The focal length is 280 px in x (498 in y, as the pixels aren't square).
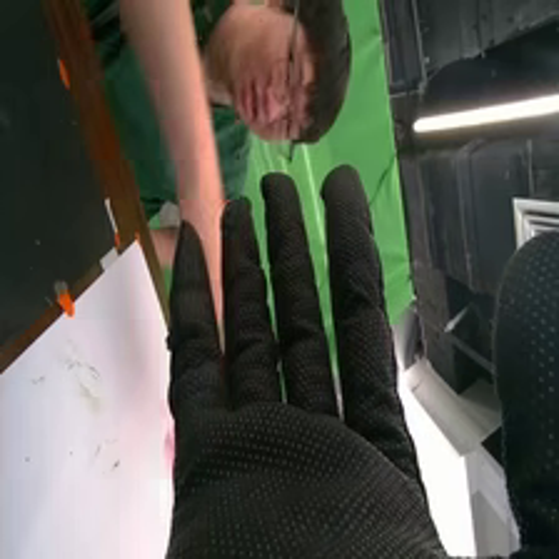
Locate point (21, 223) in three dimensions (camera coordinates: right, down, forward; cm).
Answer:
(-18.5, -2.2, 19.8)

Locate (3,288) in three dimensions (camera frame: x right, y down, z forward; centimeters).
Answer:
(-17.3, 0.4, 17.4)

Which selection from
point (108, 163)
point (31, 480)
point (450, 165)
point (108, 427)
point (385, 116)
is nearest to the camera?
point (31, 480)

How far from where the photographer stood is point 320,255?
1.546m

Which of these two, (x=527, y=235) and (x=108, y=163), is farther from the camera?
(x=527, y=235)

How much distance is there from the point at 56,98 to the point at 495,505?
3.337 meters

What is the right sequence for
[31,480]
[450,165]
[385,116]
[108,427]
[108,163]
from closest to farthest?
[31,480]
[108,427]
[108,163]
[385,116]
[450,165]

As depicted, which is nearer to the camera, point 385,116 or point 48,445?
point 48,445

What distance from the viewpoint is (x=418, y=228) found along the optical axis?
281.3cm

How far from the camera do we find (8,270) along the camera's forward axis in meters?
0.180

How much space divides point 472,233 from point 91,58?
2.545 meters

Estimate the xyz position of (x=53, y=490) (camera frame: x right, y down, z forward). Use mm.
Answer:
(-144, 75, 176)

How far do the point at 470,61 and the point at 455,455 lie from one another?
2.078m

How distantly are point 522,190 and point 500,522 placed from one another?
1710 mm

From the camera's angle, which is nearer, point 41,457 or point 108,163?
point 41,457

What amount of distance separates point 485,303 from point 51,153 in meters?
3.076

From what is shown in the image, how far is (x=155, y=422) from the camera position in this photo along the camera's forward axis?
0.329 meters

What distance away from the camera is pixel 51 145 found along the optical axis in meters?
0.254

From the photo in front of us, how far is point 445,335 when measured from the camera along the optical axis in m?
2.990

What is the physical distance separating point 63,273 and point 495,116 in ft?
6.932

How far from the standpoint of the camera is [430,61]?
222.2 cm

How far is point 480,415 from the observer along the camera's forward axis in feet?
9.351

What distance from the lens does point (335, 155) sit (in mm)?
1499
